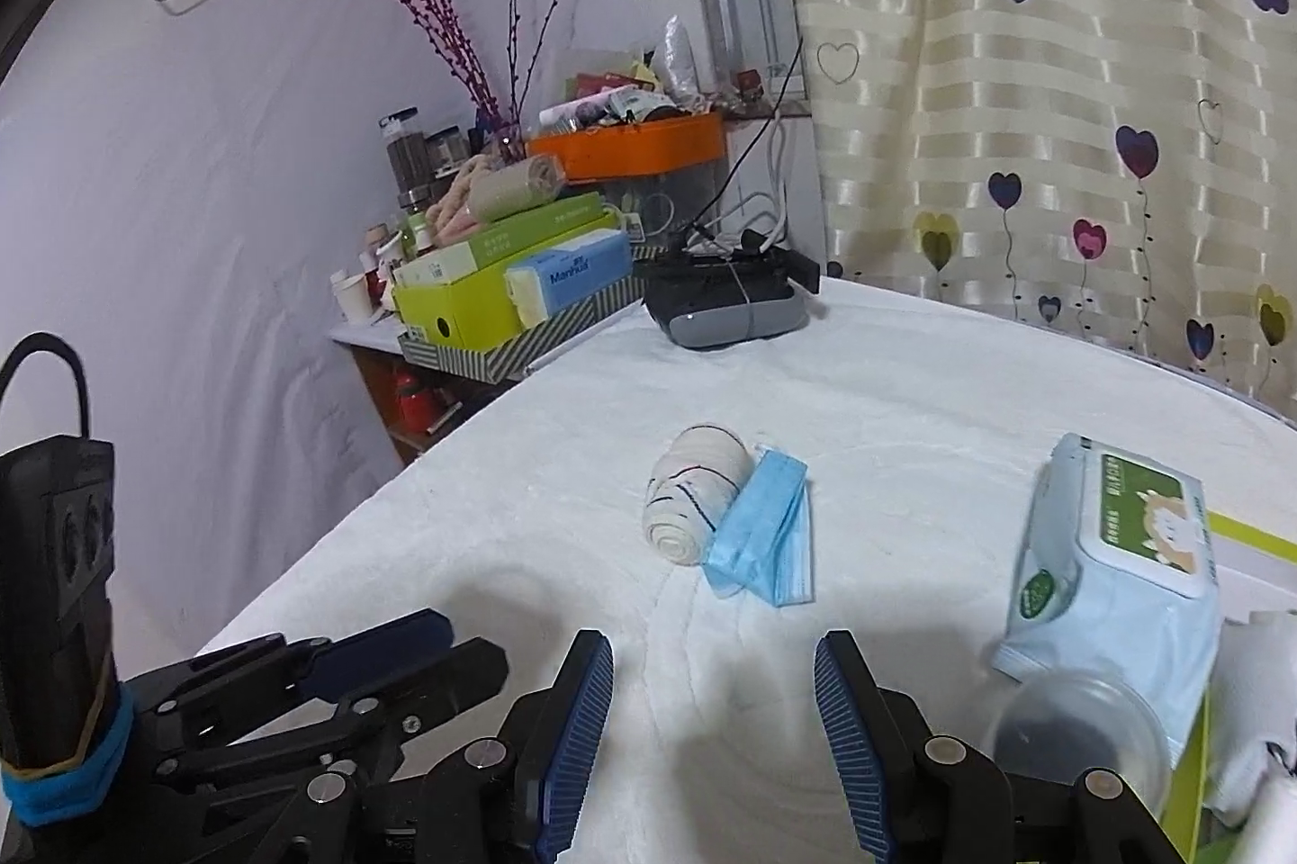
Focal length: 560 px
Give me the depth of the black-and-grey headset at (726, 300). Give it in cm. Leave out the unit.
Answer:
45.2
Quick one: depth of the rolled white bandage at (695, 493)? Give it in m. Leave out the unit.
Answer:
0.270
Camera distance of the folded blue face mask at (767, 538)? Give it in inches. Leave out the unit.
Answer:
10.2
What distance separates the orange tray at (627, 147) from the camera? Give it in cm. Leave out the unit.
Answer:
63.3
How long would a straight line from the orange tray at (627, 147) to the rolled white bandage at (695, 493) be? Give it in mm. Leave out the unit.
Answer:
611
